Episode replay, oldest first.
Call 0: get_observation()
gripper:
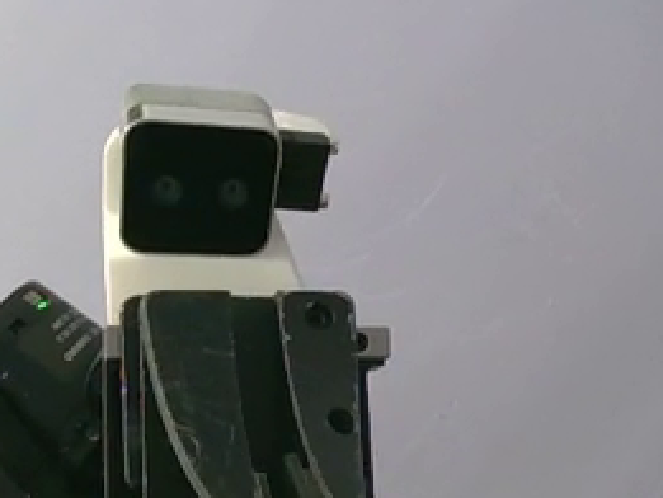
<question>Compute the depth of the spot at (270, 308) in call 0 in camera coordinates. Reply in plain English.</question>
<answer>The camera is 23 centimetres from the spot at (270, 308) in call 0.</answer>
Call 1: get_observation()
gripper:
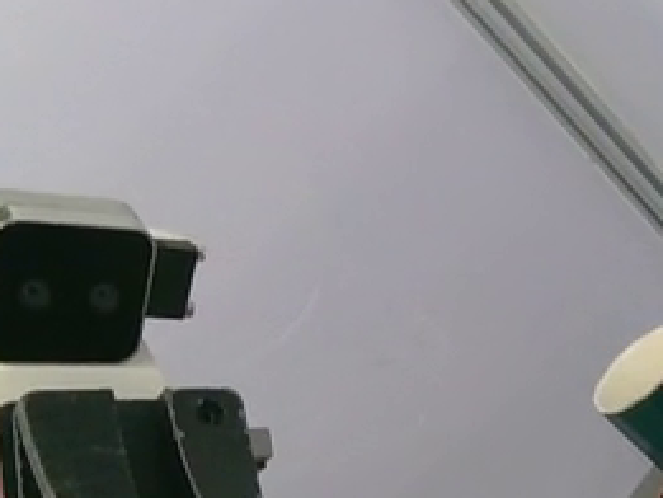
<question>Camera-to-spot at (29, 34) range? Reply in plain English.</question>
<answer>Its depth is about 68 centimetres.</answer>
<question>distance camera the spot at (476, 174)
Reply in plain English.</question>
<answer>I'd estimate 77 centimetres.</answer>
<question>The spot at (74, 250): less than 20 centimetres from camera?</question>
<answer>no</answer>
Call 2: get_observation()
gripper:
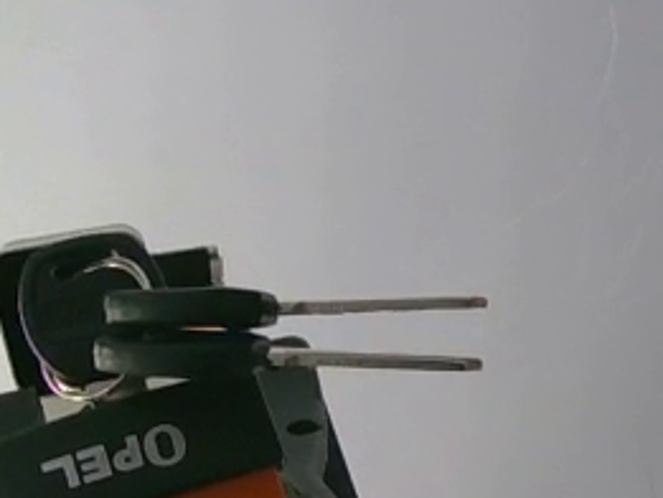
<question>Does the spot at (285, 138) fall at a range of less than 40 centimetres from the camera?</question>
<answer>no</answer>
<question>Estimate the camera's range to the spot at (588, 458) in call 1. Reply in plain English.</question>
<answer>Maybe 76 centimetres.</answer>
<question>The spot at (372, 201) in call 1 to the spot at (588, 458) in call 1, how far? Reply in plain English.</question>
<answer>The distance is about 26 centimetres.</answer>
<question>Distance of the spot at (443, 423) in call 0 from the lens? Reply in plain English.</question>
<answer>It's 67 centimetres away.</answer>
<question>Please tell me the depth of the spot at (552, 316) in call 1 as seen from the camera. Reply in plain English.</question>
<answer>Approximately 78 centimetres.</answer>
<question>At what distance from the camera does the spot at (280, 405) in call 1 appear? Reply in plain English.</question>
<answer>It's 70 centimetres away.</answer>
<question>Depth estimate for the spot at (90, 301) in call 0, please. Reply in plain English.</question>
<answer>Roughly 63 centimetres.</answer>
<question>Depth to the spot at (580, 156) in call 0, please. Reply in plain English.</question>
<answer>Estimated at 69 centimetres.</answer>
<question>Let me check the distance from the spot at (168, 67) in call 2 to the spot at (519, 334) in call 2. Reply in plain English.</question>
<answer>About 24 centimetres, straight-line.</answer>
